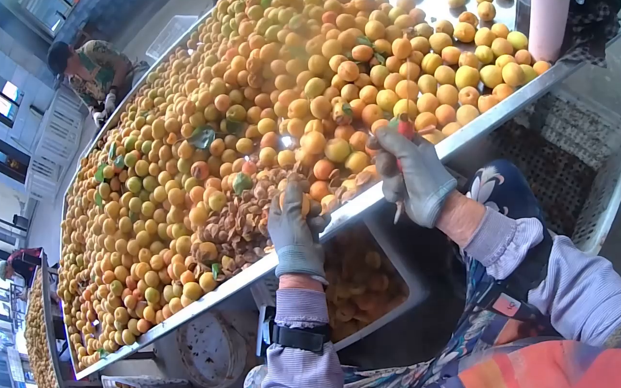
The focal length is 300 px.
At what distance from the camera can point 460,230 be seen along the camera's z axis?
0.288 m

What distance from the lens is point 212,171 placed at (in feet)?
2.162

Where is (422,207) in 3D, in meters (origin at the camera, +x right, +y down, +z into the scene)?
(0.119, 0.016, 0.302)

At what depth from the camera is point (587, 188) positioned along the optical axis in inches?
22.70

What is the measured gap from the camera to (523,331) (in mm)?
295

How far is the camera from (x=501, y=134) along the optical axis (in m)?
0.751

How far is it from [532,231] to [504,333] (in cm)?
16.8

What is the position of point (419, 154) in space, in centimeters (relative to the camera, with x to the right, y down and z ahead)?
(11.4, -4.2, 29.5)

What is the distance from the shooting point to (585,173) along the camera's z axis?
0.590m

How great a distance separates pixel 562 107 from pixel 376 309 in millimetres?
698

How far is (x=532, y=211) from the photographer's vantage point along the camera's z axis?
1.081 feet

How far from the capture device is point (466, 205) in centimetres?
28.1

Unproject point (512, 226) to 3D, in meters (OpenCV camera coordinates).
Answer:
(0.212, 0.038, 0.261)

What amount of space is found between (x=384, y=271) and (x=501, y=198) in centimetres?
39.7

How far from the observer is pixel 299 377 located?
0.274 m

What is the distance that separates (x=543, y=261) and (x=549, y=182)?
62.7 centimetres

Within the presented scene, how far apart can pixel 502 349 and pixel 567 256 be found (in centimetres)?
15.2
